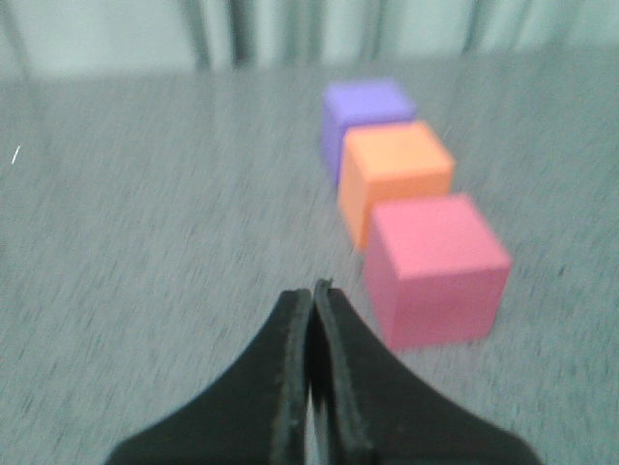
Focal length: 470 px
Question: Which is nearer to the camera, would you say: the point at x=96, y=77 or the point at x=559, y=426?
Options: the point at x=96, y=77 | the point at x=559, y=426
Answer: the point at x=559, y=426

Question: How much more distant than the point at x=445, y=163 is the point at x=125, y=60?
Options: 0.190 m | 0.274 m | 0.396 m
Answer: 0.274 m

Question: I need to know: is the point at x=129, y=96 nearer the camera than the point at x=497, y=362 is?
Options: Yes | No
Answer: No

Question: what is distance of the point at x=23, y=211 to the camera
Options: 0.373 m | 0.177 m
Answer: 0.373 m

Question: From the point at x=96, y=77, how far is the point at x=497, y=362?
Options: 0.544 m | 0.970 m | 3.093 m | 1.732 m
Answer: 0.544 m

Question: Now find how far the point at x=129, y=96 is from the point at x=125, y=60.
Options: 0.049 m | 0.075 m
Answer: 0.075 m

